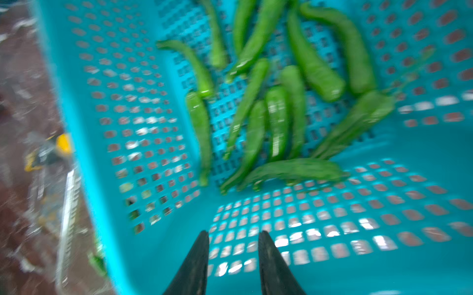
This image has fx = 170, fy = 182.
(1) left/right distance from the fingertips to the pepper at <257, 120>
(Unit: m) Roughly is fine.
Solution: 0.02 m to the right
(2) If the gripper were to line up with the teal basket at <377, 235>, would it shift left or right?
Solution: Right
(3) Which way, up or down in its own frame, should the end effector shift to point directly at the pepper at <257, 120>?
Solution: Up
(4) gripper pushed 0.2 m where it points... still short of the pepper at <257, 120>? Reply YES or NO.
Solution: NO
